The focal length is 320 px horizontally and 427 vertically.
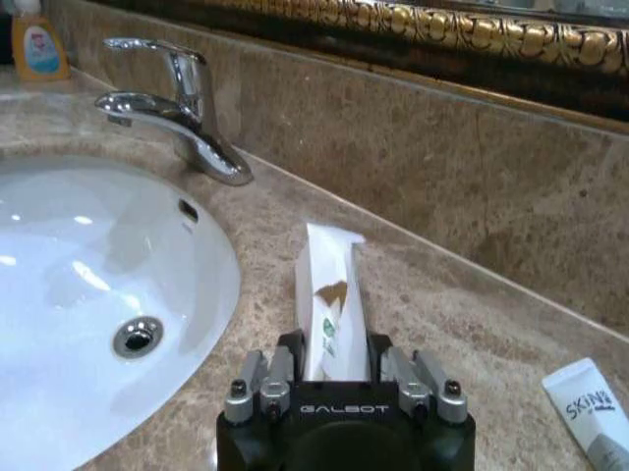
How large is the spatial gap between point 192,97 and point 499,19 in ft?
1.116

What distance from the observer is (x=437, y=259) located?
0.340 metres

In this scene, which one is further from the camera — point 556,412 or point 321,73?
point 321,73

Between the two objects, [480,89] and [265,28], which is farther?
[265,28]

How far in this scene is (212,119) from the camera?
1.394ft

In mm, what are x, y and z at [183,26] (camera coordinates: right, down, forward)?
(-227, -273, 532)

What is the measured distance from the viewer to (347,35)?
1.169ft

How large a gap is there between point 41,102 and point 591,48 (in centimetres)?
82.9

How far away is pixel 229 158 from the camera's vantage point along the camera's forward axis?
42.7 centimetres

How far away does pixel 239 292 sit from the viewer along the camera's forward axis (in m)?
0.281

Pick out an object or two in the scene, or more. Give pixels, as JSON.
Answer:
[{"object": "white packet", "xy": [327, 311]}]

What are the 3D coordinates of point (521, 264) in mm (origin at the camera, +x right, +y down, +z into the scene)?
(198, 16, 309)

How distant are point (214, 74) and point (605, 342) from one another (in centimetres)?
54.2

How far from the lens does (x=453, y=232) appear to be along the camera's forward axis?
34.1 cm

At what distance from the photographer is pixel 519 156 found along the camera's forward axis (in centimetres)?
29.1

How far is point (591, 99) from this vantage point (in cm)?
25.3

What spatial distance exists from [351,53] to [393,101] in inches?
2.63

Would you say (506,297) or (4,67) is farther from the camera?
(4,67)
